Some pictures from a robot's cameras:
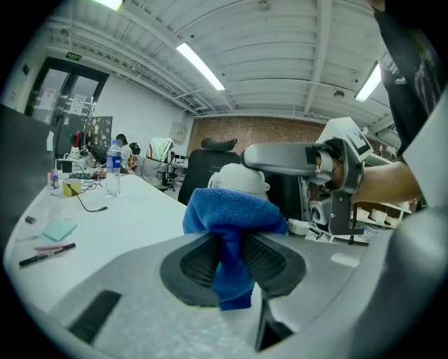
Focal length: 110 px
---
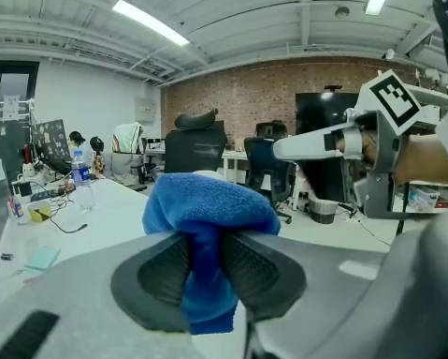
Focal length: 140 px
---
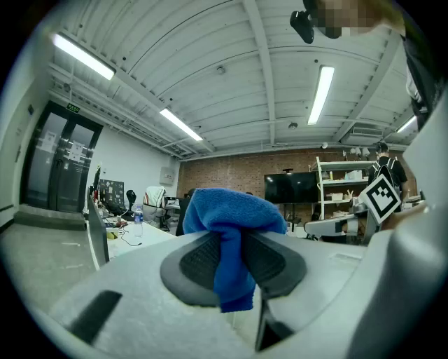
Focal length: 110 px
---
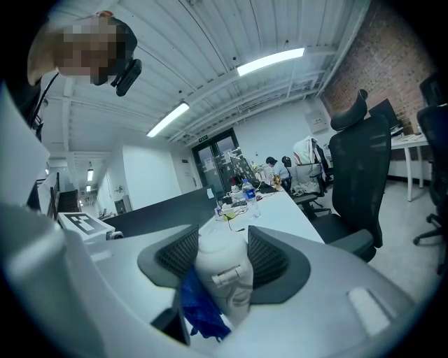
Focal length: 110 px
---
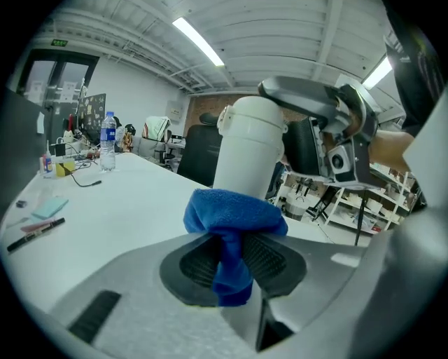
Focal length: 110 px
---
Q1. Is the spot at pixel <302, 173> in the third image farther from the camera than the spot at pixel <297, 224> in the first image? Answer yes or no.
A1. yes

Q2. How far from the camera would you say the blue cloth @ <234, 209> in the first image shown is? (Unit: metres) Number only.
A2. 0.08

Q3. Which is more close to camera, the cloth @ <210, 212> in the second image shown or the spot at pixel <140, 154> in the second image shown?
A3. cloth @ <210, 212> in the second image shown

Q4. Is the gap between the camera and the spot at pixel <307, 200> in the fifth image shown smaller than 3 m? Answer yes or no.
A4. yes

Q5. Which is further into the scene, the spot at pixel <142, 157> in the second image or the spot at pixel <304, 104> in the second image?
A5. spot at pixel <304, 104> in the second image

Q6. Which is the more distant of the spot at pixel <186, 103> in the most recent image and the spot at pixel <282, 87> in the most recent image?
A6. spot at pixel <186, 103> in the most recent image

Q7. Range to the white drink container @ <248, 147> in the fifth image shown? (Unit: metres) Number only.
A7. 0.09

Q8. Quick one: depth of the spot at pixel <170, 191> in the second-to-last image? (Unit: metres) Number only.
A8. 2.74

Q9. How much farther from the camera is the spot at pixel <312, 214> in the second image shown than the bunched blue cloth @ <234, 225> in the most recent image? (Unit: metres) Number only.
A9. 1.72

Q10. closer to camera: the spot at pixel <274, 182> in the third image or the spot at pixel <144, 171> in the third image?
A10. spot at pixel <274, 182> in the third image

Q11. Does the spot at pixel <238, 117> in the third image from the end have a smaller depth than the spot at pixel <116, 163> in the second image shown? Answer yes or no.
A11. no

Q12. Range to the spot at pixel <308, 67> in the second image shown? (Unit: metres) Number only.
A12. 1.93

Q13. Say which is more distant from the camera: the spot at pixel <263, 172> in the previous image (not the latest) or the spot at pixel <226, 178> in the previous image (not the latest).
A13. spot at pixel <226, 178> in the previous image (not the latest)

